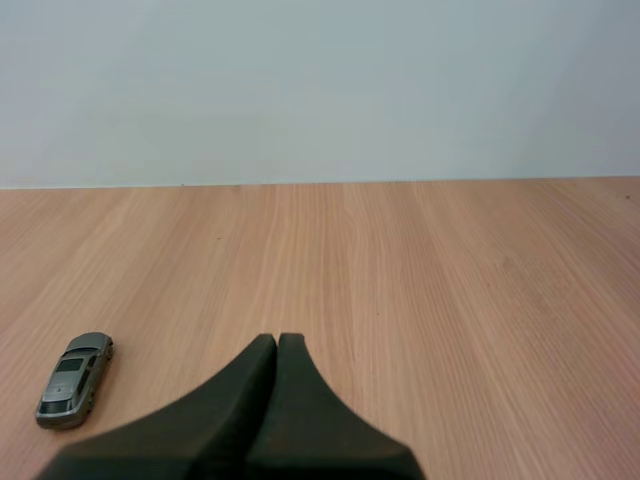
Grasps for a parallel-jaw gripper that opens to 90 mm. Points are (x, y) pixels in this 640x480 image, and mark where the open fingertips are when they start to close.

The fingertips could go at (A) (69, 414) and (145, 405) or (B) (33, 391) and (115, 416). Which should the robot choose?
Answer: B

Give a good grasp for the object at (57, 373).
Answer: [[41, 384], [126, 377]]

